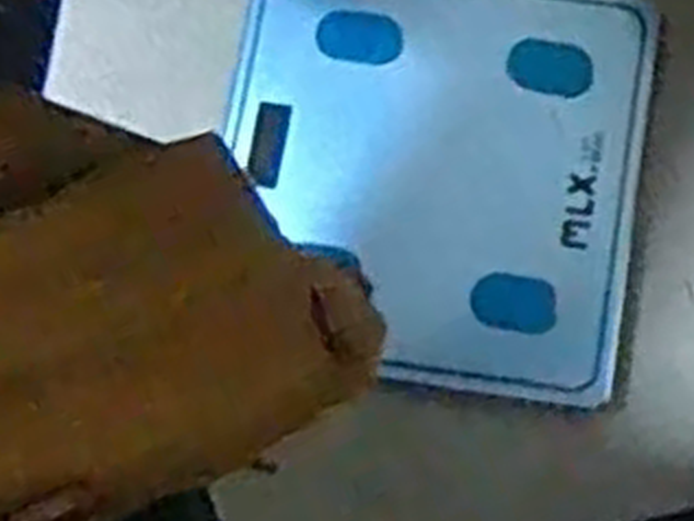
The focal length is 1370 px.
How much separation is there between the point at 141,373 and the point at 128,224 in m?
0.026

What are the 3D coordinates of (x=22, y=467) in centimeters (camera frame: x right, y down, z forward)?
(-4.4, 2.8, 20.2)

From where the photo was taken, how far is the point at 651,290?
891mm

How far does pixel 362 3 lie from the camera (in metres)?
0.918

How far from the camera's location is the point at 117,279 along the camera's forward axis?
0.226 metres

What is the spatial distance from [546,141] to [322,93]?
0.503ft

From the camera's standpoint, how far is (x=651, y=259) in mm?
891

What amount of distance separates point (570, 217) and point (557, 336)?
7.8 cm

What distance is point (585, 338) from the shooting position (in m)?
0.868

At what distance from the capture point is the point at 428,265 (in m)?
0.897

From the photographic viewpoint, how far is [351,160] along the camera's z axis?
923 millimetres

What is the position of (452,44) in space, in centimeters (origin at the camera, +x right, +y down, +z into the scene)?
(7.0, -14.5, 91.6)

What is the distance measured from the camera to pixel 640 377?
88.7 cm

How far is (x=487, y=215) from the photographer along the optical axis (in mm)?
896

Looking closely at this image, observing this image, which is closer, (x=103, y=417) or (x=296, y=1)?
(x=103, y=417)

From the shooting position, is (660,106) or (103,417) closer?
(103,417)

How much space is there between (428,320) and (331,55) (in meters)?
0.190

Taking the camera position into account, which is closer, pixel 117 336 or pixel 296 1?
pixel 117 336

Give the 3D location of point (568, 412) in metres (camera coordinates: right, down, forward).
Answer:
(0.141, 0.098, 0.876)

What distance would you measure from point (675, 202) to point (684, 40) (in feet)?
0.357

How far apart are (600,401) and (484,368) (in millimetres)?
77
